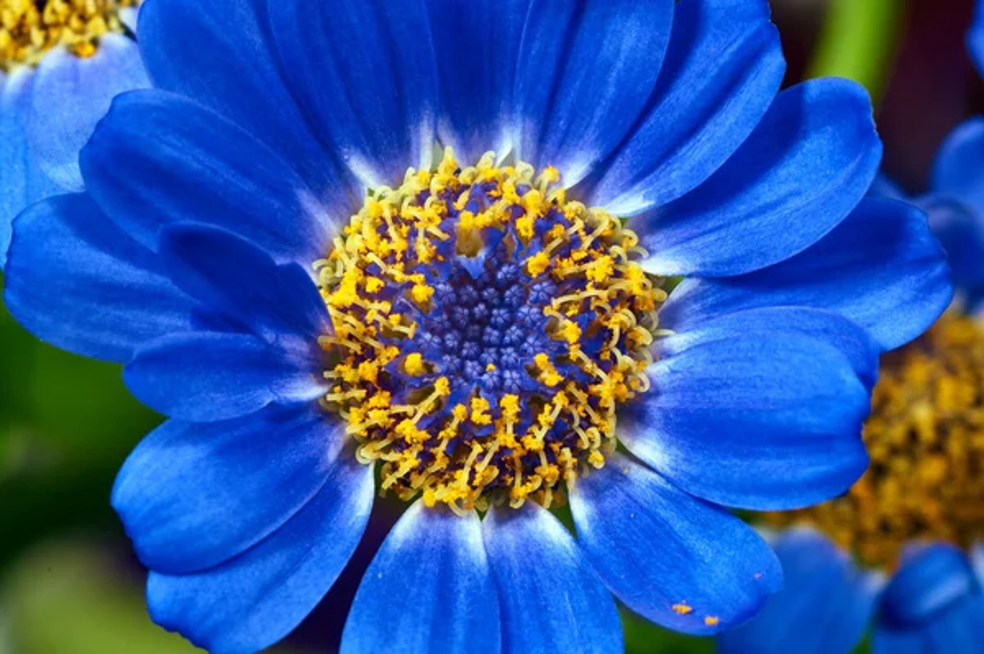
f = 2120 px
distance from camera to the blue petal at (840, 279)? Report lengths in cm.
8.1
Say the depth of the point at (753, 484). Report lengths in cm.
7.9
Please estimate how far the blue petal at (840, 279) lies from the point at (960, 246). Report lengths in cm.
1.9
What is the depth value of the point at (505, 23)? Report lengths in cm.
8.1
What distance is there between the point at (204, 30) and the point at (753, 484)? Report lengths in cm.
2.6
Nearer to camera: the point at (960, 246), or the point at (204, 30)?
point at (204, 30)
